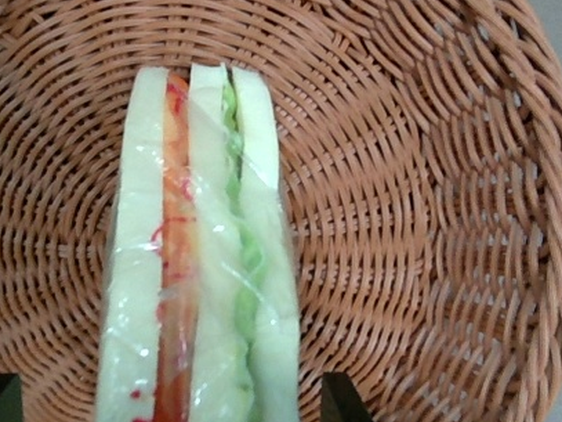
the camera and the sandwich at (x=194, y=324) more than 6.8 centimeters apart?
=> yep
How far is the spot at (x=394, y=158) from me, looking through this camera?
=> 21.7 centimeters
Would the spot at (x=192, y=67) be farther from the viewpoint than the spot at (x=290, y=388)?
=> yep
